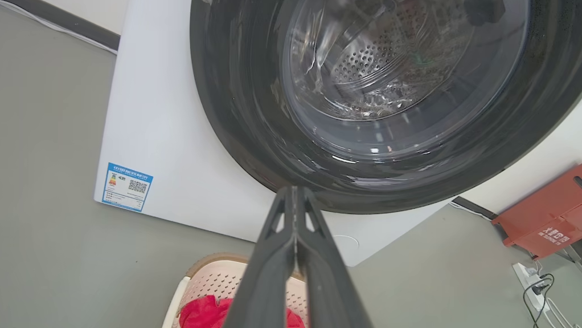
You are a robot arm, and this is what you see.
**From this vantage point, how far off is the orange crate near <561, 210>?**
Roughly 103.3cm from the viewpoint.

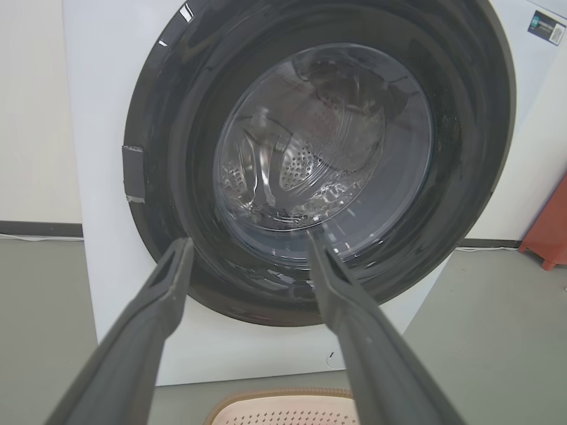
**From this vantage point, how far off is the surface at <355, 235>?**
Roughly 46.5cm from the viewpoint.

